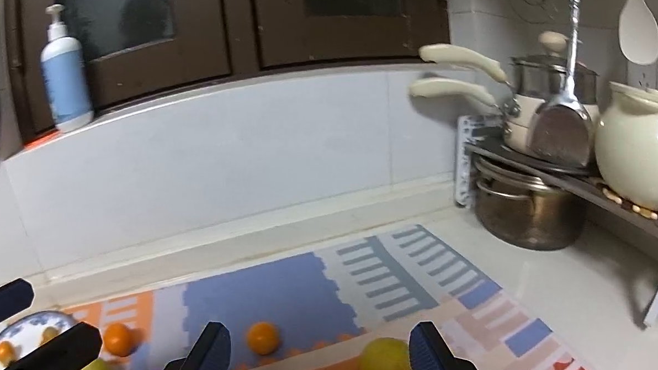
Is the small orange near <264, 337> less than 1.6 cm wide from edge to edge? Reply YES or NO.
NO.
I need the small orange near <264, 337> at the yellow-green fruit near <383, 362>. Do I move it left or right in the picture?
Right.
